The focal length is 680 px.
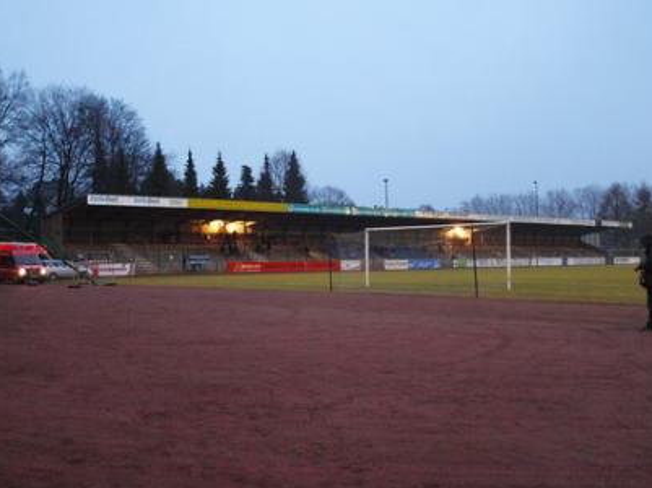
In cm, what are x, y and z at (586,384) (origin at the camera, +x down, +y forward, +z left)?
(177, 829, -327)

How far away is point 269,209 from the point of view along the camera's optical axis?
220ft

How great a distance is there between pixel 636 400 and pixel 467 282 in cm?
3006

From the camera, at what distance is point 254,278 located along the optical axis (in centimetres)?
4793

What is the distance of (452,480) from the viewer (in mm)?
4965

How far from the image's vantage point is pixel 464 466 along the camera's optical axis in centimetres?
531

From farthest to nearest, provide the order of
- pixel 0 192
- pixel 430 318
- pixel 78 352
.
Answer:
pixel 0 192, pixel 430 318, pixel 78 352

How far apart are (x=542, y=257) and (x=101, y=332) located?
225 feet

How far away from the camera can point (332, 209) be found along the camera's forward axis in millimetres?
70267

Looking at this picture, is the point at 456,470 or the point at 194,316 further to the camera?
the point at 194,316

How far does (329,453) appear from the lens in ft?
18.8

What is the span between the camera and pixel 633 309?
1862 centimetres

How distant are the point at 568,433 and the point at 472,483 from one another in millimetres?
1716

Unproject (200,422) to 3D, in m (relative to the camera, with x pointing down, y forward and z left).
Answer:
(1.84, 6.92, 1.29)

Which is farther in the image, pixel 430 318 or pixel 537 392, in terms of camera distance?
pixel 430 318

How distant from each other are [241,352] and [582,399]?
19.8 feet

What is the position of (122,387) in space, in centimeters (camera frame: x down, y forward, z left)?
(185, 868, 260)

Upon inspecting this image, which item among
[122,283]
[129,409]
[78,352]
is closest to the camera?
[129,409]

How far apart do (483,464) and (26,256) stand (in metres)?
41.2

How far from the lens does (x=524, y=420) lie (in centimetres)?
663

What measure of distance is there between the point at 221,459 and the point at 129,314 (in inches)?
549

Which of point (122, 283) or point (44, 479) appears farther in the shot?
point (122, 283)

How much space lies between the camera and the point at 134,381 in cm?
911
